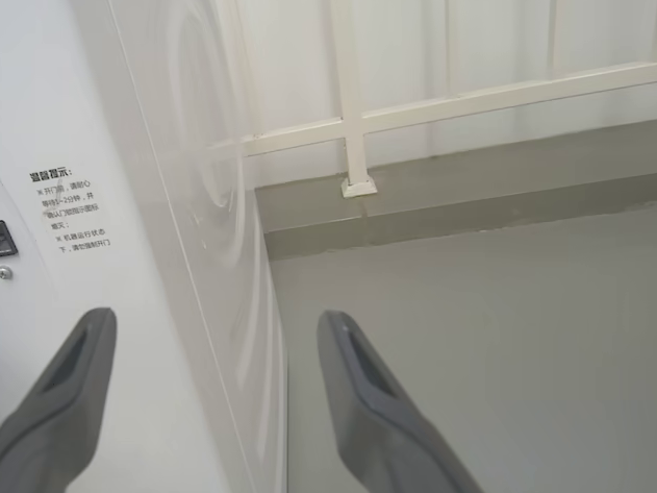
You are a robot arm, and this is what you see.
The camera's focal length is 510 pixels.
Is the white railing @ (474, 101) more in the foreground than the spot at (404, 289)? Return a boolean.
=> False
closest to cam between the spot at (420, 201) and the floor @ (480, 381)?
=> The floor @ (480, 381)
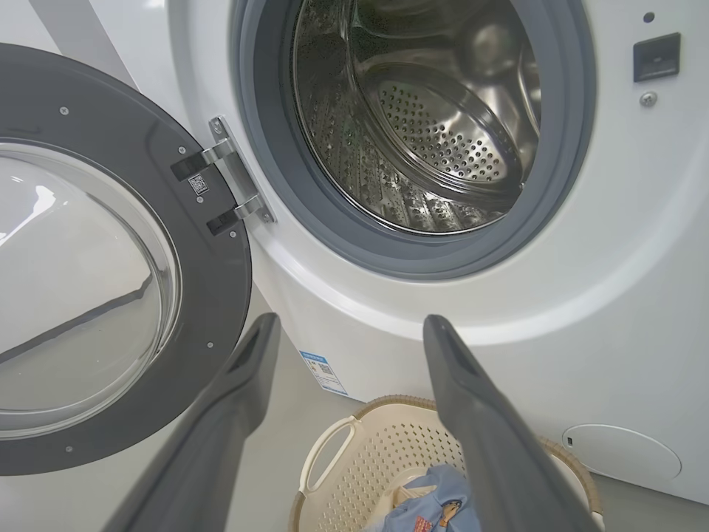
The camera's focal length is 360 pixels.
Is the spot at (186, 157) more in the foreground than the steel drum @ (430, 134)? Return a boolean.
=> True
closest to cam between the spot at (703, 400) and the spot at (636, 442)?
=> The spot at (703, 400)
